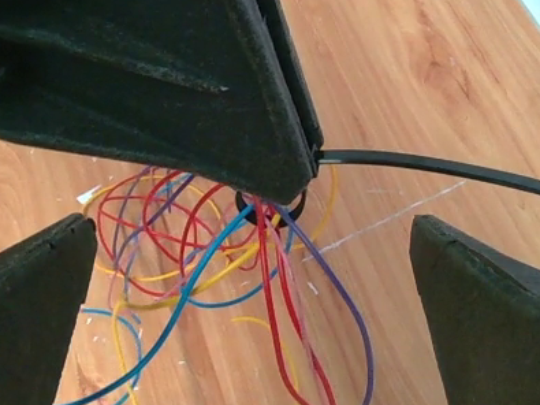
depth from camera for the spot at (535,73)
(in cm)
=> About 51.7 centimetres
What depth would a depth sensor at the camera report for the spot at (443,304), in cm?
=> About 12.7 centimetres
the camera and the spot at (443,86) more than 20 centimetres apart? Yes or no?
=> Yes
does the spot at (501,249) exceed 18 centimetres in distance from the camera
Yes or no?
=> Yes
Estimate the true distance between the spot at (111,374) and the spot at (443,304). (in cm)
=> About 23.3 centimetres
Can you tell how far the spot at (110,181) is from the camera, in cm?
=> About 35.1 centimetres
